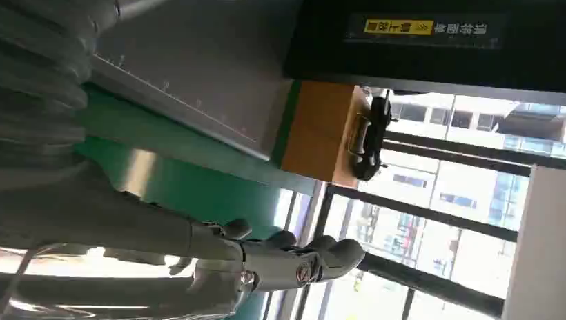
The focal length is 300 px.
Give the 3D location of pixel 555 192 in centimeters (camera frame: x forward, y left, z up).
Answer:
(180.5, -168.1, -19.8)

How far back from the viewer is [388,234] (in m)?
2.956

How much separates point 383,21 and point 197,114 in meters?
0.311

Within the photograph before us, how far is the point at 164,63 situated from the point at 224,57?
9.4cm

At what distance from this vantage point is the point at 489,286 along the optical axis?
8.062 ft

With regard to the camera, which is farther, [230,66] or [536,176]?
[536,176]

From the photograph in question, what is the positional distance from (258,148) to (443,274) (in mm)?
2809

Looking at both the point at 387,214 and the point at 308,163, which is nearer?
the point at 308,163

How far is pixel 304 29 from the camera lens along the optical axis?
1.666 ft

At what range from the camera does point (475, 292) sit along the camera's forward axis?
7.878 feet

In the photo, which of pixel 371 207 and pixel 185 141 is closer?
pixel 185 141

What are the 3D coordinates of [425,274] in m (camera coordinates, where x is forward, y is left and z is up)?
(2.638, -1.275, -1.029)

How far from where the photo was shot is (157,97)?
0.307 metres

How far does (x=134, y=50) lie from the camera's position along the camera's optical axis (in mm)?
274

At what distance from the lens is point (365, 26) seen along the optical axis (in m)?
0.461

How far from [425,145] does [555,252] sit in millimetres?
1501

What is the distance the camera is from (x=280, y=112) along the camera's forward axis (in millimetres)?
534
